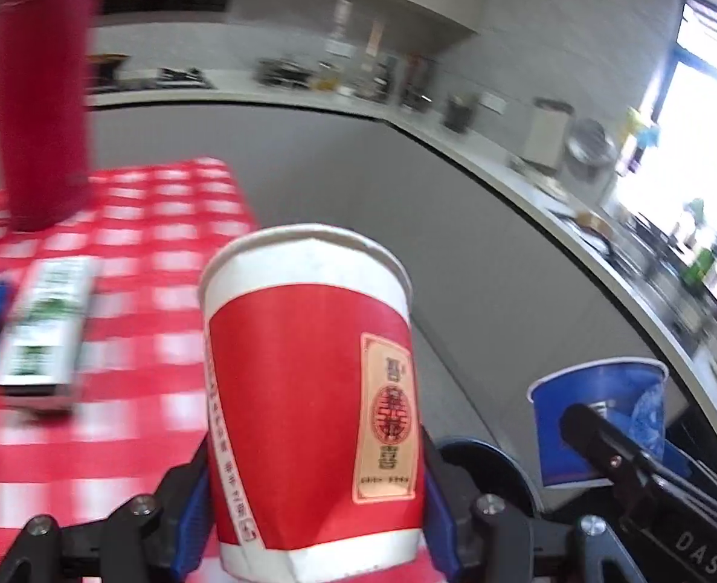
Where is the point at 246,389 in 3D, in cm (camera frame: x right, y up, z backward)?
(-2.5, -2.2, -7.8)

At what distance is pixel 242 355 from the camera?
0.265ft

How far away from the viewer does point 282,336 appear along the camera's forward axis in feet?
0.264

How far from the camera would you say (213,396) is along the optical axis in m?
0.083

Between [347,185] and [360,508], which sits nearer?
[360,508]

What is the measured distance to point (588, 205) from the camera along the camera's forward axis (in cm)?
146.4

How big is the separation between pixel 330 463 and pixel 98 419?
0.644 ft

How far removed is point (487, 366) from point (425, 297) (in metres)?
0.454

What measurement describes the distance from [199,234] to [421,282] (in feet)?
4.707

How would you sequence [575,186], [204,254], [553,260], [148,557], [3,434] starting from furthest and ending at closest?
[575,186] > [553,260] > [204,254] > [3,434] > [148,557]

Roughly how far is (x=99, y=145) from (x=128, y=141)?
5.26 inches

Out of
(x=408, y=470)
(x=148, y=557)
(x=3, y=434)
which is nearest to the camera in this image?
(x=148, y=557)

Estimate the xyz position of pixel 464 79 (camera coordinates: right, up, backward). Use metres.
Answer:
(0.696, 1.340, -1.979)

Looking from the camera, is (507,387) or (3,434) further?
(507,387)

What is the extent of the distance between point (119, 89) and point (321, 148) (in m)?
1.030

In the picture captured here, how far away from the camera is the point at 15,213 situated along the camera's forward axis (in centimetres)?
28.1

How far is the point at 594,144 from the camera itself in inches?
53.23

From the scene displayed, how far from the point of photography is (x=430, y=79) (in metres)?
2.158

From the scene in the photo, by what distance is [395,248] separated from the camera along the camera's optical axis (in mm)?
1865

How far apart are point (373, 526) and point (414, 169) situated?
5.670 ft

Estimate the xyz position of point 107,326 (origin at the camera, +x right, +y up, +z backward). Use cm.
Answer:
(-19.5, -2.2, -23.9)

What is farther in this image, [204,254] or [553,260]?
[553,260]

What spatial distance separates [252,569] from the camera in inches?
2.40
